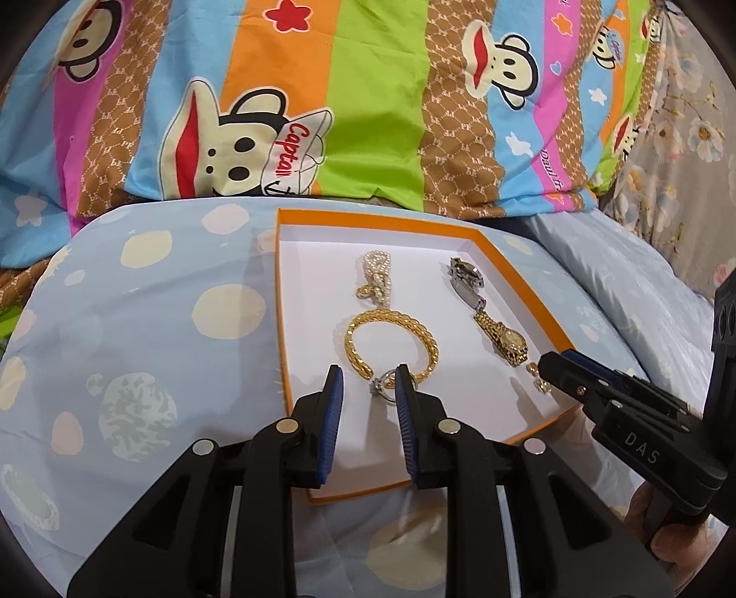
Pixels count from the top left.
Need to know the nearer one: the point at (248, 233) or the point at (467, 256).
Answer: the point at (248, 233)
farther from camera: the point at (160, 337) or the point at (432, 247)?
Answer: the point at (432, 247)
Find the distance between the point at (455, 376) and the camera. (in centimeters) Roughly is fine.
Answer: 17 centimeters
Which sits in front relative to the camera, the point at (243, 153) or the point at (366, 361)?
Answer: the point at (366, 361)
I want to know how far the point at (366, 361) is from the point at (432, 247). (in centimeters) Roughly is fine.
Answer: 16 centimeters
